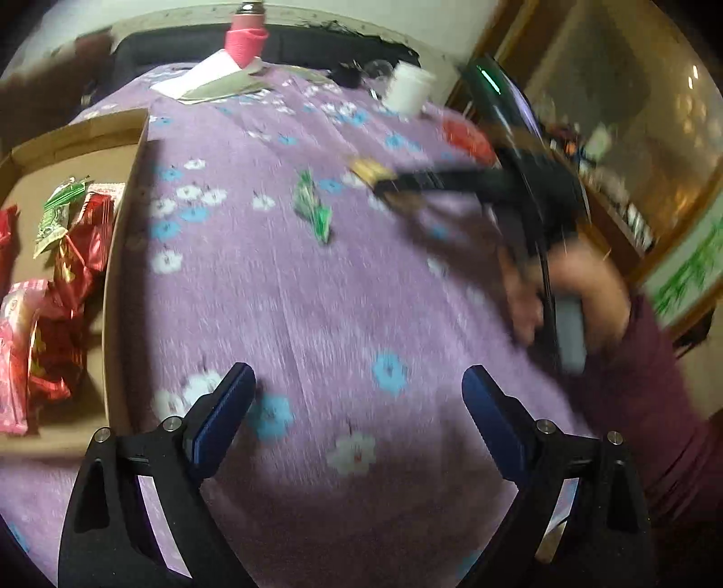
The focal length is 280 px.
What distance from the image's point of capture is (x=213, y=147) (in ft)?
0.740

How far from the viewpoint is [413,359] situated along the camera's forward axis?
0.165 meters

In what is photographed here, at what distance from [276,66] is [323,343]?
0.658 meters

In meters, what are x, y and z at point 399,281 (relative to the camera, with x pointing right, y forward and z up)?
(0.029, 0.199, 0.010)

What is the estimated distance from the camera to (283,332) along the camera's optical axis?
0.486 feet

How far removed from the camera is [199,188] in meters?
0.188

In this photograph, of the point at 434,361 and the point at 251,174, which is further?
the point at 251,174

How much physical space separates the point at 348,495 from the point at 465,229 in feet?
0.873

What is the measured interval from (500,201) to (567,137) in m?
1.212

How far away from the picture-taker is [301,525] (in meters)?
0.091

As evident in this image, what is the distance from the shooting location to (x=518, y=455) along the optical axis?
0.061 meters

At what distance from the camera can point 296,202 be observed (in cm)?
21.3

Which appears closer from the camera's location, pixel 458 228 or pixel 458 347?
pixel 458 347

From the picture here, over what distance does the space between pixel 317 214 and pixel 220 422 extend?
0.538 feet

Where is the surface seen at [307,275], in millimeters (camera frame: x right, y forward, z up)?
(-33, 175, 13)

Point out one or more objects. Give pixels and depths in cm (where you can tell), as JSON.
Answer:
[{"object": "green snack packet", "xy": [312, 208], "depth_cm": 20.8}, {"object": "cardboard box", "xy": [116, 253]}]

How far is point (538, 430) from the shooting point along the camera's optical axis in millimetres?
65

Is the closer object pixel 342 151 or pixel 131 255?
pixel 131 255
